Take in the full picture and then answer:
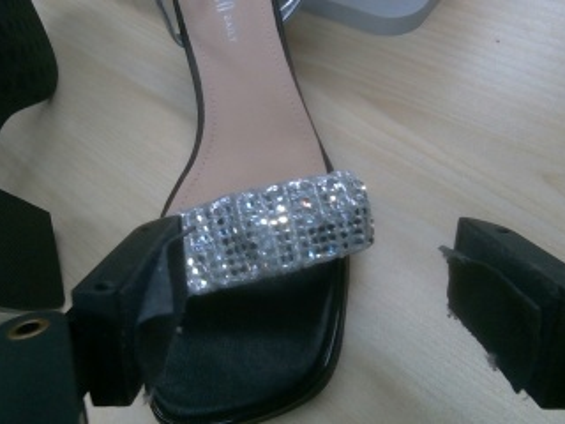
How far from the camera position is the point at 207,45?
0.643 feet

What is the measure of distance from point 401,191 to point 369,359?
3.07 inches

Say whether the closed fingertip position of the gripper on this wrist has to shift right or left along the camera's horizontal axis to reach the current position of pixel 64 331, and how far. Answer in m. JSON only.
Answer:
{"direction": "left", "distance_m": 0.044}

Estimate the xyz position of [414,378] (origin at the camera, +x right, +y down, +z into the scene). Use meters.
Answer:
(0.049, 0.063, 0.144)

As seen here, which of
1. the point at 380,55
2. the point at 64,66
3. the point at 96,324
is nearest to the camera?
the point at 96,324

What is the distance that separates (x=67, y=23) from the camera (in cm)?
30.1

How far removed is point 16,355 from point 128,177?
168 millimetres

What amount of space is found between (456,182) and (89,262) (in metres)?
0.182

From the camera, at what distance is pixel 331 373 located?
0.148m

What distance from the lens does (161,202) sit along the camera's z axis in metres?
0.200

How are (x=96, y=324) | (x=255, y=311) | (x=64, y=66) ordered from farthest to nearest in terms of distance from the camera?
(x=64, y=66)
(x=255, y=311)
(x=96, y=324)

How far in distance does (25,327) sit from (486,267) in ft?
0.291

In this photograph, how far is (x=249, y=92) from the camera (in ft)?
0.627

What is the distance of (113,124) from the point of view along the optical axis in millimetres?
235

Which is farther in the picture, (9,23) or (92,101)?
(92,101)

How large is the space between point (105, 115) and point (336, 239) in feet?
0.587

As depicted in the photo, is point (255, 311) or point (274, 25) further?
point (274, 25)

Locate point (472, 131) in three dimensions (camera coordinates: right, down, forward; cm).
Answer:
(9.5, -4.0, 19.2)

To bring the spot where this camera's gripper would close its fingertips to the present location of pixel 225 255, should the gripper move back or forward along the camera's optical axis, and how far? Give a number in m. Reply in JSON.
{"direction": "forward", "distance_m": 0.031}

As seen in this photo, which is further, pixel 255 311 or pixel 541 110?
pixel 541 110

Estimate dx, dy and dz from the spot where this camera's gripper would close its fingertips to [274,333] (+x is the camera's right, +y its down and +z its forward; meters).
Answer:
(-0.012, 0.043, 0.043)

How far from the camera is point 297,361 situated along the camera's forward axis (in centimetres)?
14.9

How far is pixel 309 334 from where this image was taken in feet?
0.502

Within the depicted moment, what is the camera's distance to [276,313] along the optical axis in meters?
0.159

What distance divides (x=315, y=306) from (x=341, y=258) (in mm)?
23

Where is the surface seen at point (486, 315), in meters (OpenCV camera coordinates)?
(0.044, 0.022, 0.083)

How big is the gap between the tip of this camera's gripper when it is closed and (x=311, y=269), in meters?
0.054
